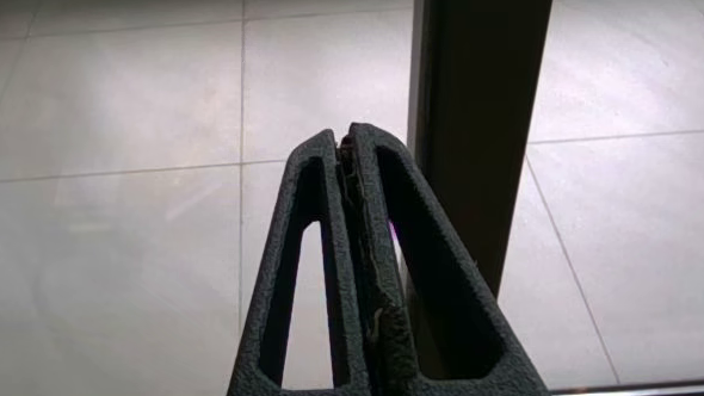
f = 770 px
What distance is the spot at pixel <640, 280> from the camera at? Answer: ~1.606 m
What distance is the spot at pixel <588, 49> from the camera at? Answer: ~2.109 m
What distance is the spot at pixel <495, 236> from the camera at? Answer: ~0.815 m
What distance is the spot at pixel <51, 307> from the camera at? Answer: ~1.490 m
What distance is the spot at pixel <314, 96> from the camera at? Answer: ~1.998 m
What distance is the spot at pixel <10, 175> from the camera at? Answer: ~1.741 m
